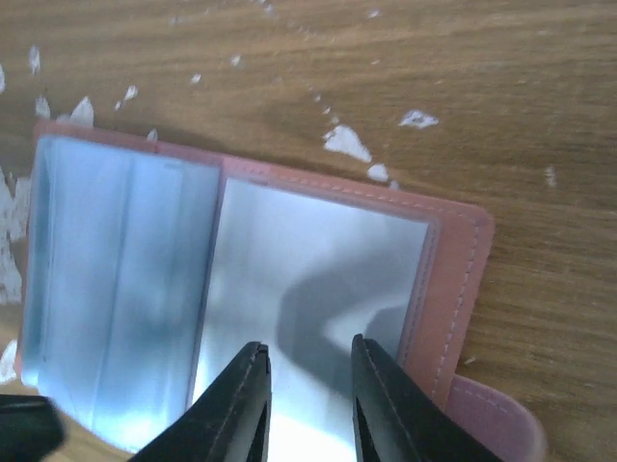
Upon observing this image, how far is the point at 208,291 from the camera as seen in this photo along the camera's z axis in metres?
0.119

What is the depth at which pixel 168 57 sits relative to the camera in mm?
121

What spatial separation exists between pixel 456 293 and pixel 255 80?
0.080m

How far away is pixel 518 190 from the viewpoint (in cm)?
8.5

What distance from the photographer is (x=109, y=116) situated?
0.133 metres

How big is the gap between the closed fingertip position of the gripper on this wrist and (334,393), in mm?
16

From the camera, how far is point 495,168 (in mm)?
87

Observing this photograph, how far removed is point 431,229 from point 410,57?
43 mm

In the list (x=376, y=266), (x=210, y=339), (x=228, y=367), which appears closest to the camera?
(x=228, y=367)

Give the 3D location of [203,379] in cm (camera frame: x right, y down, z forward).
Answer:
(-3.5, 4.8, 12.2)

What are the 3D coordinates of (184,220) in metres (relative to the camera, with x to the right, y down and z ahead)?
(-0.036, -0.003, 0.108)

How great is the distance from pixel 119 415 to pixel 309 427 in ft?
0.208

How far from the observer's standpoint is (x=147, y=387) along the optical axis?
118mm

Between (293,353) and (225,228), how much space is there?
0.042 m

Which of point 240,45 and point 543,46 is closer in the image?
point 543,46

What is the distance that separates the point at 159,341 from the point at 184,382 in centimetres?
1.7

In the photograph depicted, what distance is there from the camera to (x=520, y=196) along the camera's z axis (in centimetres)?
8.5

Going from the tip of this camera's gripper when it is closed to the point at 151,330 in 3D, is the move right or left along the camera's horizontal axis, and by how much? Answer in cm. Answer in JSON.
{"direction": "left", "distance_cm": 4.9}

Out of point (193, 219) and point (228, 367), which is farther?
point (193, 219)

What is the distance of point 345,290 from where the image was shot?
102 mm

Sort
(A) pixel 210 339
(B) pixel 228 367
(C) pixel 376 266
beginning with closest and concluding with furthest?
(B) pixel 228 367, (C) pixel 376 266, (A) pixel 210 339

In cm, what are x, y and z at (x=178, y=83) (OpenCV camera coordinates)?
(-4.2, -4.8, 12.0)

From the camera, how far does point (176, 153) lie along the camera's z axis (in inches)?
4.81

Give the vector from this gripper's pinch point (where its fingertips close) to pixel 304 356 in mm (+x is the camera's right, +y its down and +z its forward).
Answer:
(-2, 3, 12)

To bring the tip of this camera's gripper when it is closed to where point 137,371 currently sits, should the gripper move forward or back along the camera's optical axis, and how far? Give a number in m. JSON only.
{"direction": "forward", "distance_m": 0.022}

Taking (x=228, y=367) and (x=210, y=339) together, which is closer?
(x=228, y=367)
